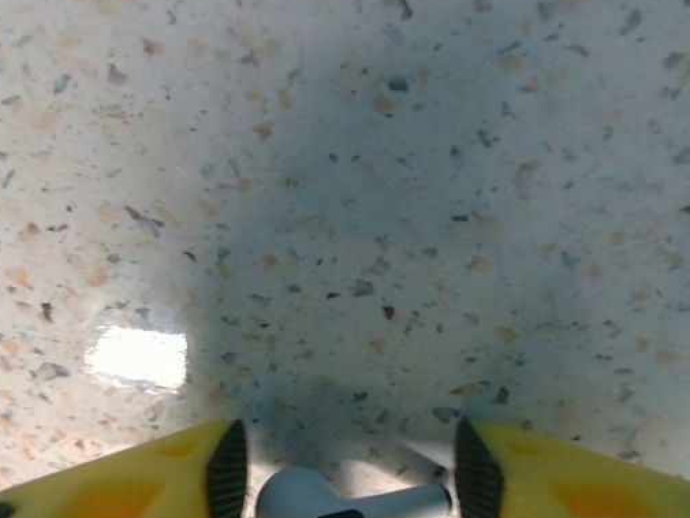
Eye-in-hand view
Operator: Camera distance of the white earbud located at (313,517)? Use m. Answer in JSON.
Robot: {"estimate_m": 0.083}
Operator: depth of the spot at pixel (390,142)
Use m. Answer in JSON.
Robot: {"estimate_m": 0.079}
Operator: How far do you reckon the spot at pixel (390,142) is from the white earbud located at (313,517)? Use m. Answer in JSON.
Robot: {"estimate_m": 0.058}
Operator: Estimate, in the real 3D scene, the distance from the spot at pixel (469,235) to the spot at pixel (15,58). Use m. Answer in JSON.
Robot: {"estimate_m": 0.075}
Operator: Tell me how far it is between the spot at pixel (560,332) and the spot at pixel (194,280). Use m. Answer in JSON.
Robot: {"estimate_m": 0.060}
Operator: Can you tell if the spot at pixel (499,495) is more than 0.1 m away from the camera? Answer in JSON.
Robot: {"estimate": false}
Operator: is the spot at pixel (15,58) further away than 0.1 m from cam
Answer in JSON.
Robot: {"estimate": false}
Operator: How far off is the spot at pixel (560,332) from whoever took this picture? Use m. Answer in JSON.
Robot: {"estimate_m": 0.086}
